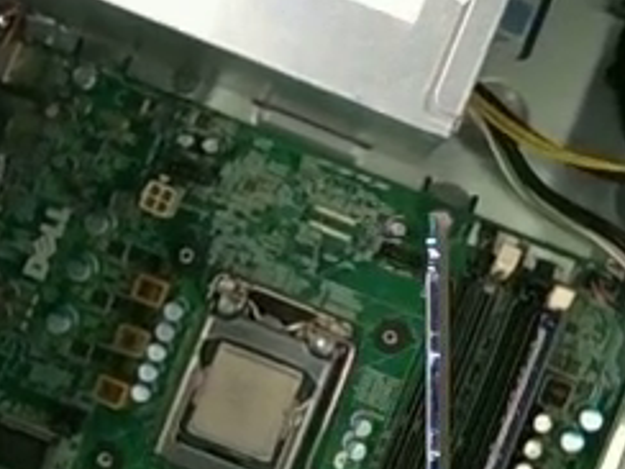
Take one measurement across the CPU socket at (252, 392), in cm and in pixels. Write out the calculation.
True size ≈ 4.7 cm
Opposite edges: (188, 366), (319, 419)
Size in the image = √((319 − 188)² + (419 − 366)²) = 141 px
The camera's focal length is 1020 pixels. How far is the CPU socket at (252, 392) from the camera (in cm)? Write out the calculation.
Distance from the camera = focal length × true size / size in the image = 1020 × 4.7 / 141 = 34.0 cm
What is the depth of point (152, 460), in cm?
34.6
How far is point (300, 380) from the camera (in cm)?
34.1
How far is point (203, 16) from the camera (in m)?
0.208
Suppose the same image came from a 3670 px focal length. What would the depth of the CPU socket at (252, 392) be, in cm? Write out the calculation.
Distance from the camera = focal length × true size / size in the image = 3670 × 4.7 / 141 = 122.3 cm
